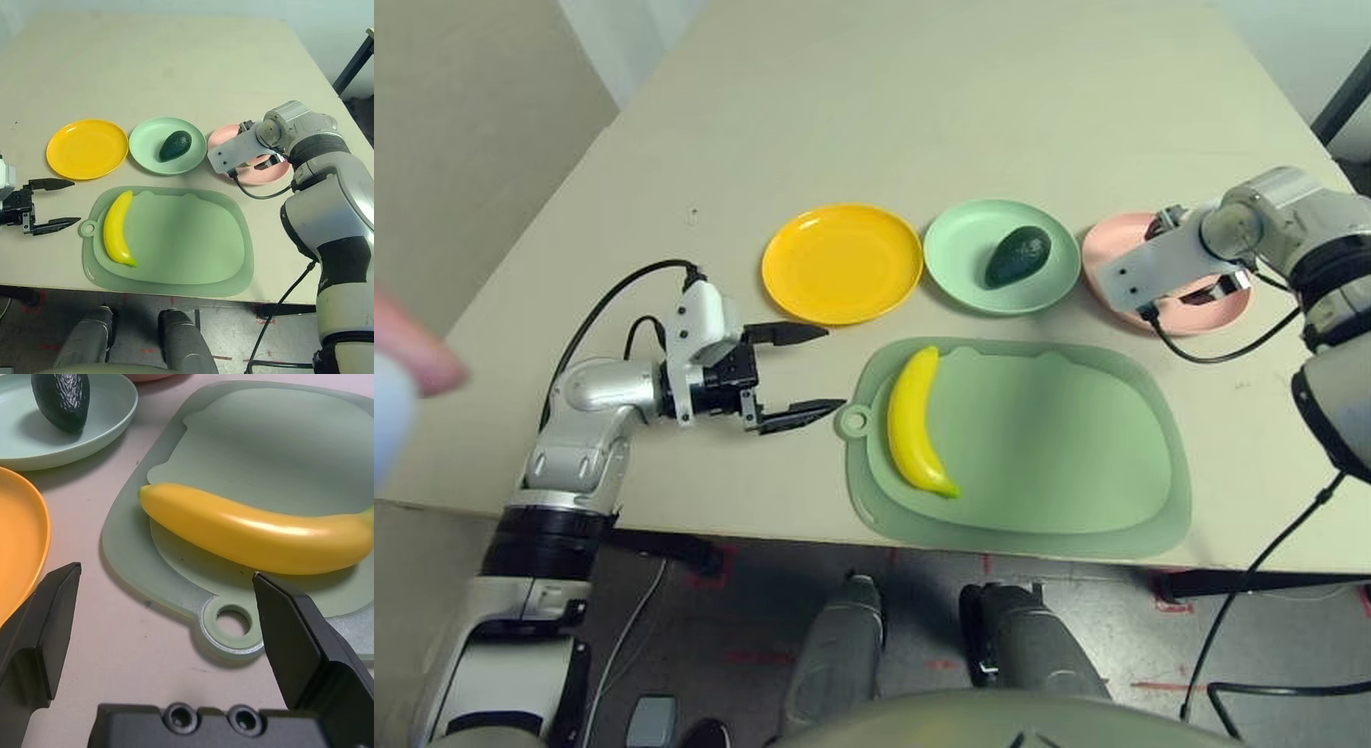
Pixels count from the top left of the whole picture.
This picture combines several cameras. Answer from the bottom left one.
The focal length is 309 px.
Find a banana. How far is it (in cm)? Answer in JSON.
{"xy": [258, 526], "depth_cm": 17.3}
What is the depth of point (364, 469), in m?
0.25
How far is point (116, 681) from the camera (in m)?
0.16
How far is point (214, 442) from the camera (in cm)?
28.9
